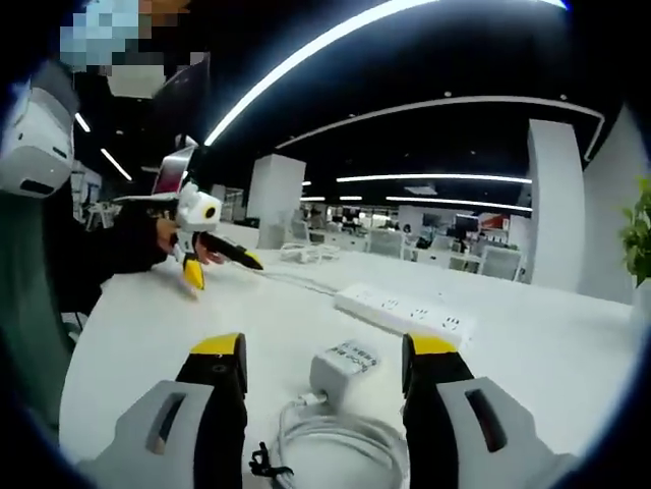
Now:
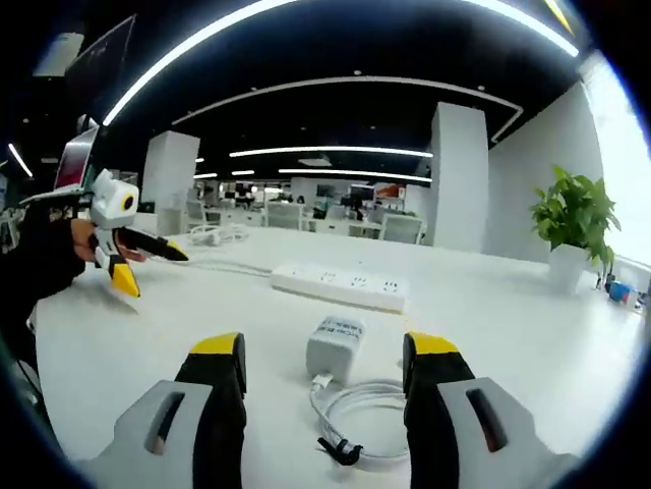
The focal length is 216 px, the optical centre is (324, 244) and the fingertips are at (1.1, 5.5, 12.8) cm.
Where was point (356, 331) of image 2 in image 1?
[368, 361]
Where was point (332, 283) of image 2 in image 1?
[391, 311]
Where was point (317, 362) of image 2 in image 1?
[318, 380]
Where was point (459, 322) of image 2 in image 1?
[517, 373]
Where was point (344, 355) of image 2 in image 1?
[341, 380]
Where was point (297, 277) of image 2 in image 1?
[359, 300]
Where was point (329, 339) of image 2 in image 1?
[333, 361]
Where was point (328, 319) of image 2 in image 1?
[348, 342]
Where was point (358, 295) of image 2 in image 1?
[413, 328]
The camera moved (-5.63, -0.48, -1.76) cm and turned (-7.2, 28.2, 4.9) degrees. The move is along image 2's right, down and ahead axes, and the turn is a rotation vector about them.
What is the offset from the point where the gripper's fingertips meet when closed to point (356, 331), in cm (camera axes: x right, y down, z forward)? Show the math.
In image 1: (368, 361)
Lens distortion: significant, but it mostly cancels in the depth
With the camera's turn undone = (368, 361) rotated by (7.2, -28.2, -4.9) degrees = (268, 329)
Disparity in x = 268 - 356 = -88 px
Pixels from centre = 268 - 324 = -56 px
Depth = (focal length × move right - pixels from centre × move ahead) / disparity = (216 × (-5.63) - (-56) × (-1.76)) / (-88) = (-1216.08 - 98.56) / (-88) = -1314.64 / (-88) = 14.9 cm
Right of the camera ≈ 2.4 cm
Down from the camera ≈ 6.5 cm
From the fingertips = (right, down, depth) - fingertips = (2.4, 6.5, 14.9) - (1.1, 5.5, 12.8) = (1.3, 1.0, 2.1) cm
Is that point where the fingertips would close? no
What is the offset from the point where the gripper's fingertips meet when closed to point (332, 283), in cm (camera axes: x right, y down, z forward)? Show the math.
In image 1: (391, 311)
Lens distortion: too large to triangulate
Estimated depth ≈ 30.1 cm
Right of the camera ≈ 1.1 cm
Down from the camera ≈ 5.6 cm
From the fingertips = (right, down, depth) - fingertips = (1.1, 5.6, 30.1) - (1.1, 5.5, 12.8) = (0.0, 0.1, 17.3) cm
Is that point where the fingertips would close? no
